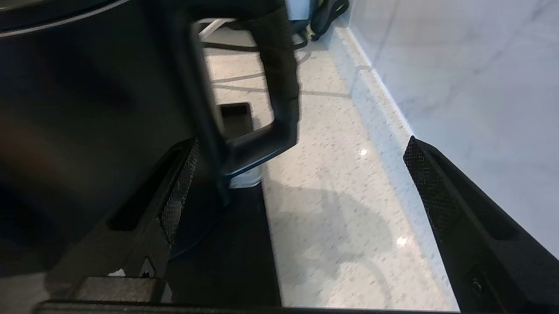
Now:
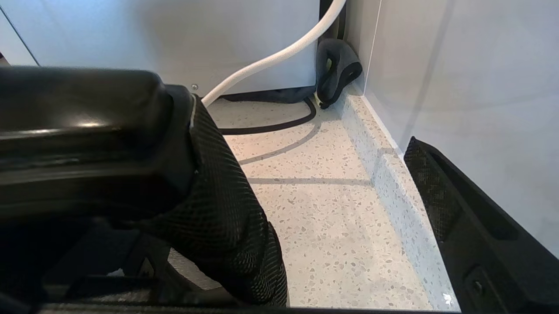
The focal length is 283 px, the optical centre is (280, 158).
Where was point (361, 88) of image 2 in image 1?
[347, 21]
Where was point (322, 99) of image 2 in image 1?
[314, 31]
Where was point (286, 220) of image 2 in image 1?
hidden
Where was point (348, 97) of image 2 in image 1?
[336, 29]
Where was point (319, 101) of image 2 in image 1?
[311, 33]
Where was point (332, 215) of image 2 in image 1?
[318, 116]
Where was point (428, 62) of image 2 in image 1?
out of view
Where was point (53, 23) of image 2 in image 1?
out of view
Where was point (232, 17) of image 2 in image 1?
out of view
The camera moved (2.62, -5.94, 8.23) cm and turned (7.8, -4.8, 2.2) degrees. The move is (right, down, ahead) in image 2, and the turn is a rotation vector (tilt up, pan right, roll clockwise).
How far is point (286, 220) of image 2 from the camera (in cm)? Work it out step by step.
In image 1: hidden, so can't triangulate
Depth by eye ≈ 25.7 cm
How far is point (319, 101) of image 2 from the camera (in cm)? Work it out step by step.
In image 1: (311, 33)
Lens distortion: small
Corrected for the turn = (311, 33) rotated by (-7.8, 4.8, -2.2) degrees = (329, 74)
Parallax in y = 74 − 101 = -27 px
Pixels from centre = 74 − 158 = -84 px
Depth = (focal length × move down − pixels from centre × move ahead) ÷ parallax = (283 × (-5.94) − (-84) × 8.23) ÷ (-27) = (-1681.02 − (-691.32)) ÷ (-27) = -989.7 ÷ (-27) = 36.7 cm
